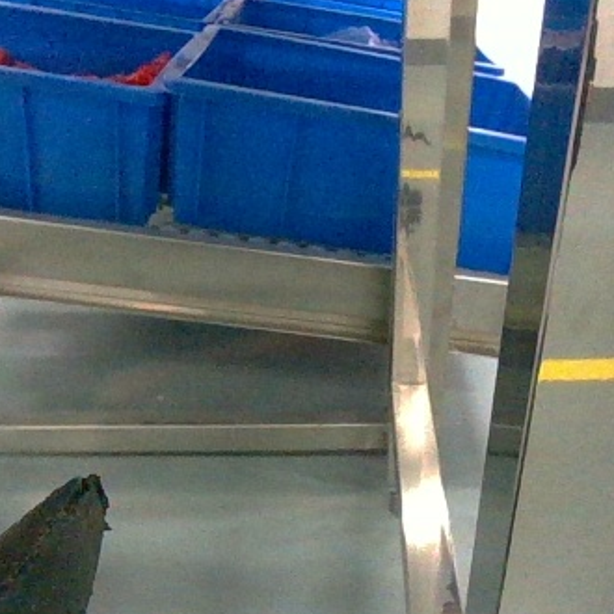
In this image, the post seen at 572,317 sits on the gripper's right.
The post seen at 572,317 appears at a camera distance of eighteen centimetres.
